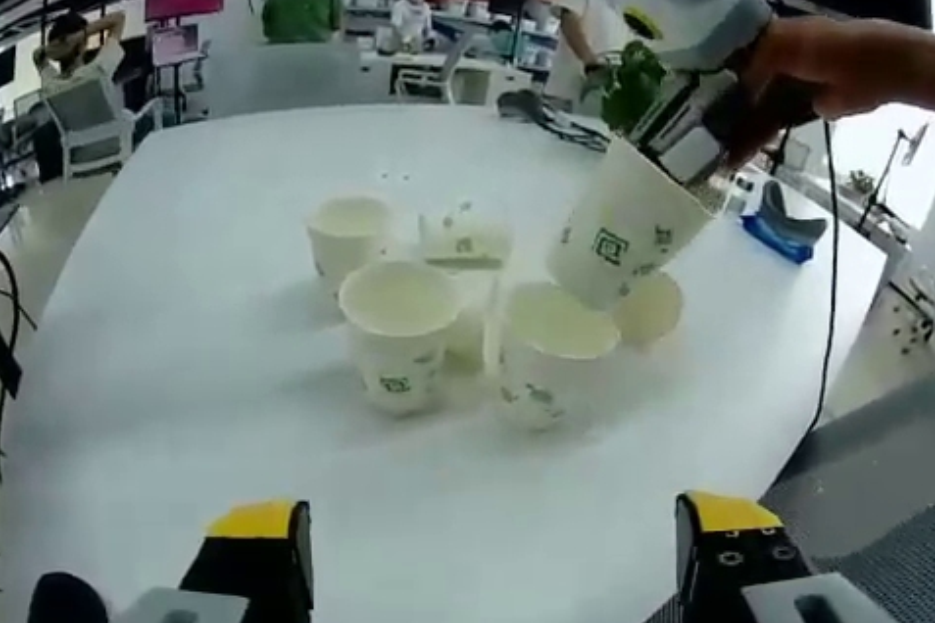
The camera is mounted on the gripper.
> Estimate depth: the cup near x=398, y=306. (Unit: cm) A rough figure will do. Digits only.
25
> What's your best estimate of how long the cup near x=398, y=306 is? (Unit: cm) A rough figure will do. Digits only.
10
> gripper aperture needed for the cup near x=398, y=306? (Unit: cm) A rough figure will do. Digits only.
6
